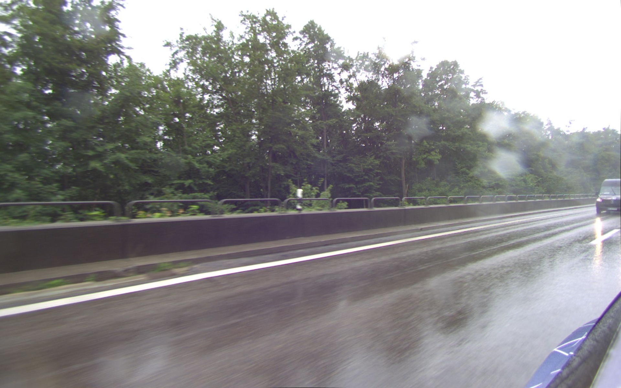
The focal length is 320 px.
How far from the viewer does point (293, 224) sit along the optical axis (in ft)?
30.1

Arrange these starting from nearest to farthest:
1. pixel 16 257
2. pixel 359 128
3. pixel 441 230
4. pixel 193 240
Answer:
pixel 16 257 < pixel 193 240 < pixel 441 230 < pixel 359 128

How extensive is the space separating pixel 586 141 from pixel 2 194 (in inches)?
3613

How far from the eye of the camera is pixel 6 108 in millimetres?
15010

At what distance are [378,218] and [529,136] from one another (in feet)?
194

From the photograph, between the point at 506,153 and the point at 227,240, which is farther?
the point at 506,153

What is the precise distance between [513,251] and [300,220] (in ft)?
18.2

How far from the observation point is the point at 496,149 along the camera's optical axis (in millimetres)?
45800

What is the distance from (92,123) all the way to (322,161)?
20810mm

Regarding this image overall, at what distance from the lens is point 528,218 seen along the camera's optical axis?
17.6 metres

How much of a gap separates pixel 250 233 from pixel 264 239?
446 millimetres

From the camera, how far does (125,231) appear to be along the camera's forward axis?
6334 millimetres

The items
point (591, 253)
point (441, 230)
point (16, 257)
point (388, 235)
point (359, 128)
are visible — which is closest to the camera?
point (16, 257)

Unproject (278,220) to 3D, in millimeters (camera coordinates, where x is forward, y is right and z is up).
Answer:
(8844, -766, -815)

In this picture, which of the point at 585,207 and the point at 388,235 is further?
the point at 585,207

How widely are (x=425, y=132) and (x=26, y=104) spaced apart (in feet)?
128

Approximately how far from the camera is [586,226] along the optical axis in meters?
13.9

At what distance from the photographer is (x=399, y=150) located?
34078 mm

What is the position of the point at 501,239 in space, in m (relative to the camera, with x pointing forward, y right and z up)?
(10.04, 6.11, -1.47)

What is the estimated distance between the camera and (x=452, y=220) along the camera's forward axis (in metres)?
14.3

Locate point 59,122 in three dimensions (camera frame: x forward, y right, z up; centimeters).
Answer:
(1497, -1149, 305)

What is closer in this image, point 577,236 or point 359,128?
point 577,236

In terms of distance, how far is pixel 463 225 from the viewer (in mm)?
13763
